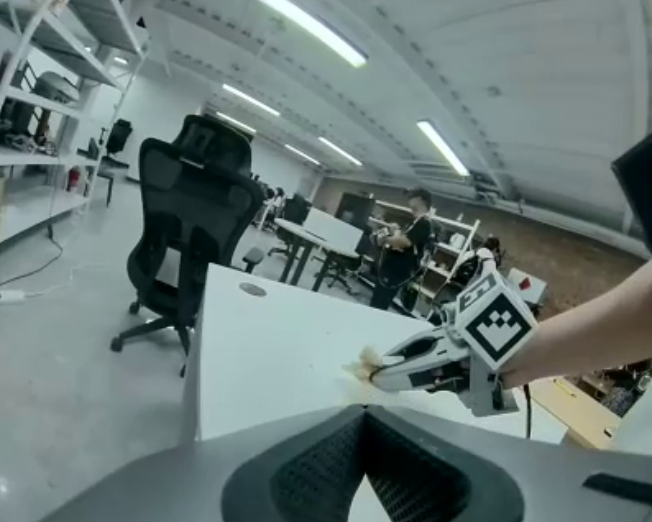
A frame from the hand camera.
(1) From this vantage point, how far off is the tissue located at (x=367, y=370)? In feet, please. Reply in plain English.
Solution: Roughly 0.9 ft.
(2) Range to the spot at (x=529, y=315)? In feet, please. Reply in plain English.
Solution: About 0.6 ft.
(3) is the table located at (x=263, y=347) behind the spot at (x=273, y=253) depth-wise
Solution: no
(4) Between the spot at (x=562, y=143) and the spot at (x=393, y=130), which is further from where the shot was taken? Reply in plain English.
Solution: The farther one is the spot at (x=393, y=130).
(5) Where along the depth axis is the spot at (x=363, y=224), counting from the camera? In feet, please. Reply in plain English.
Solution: Looks like 14.4 ft.
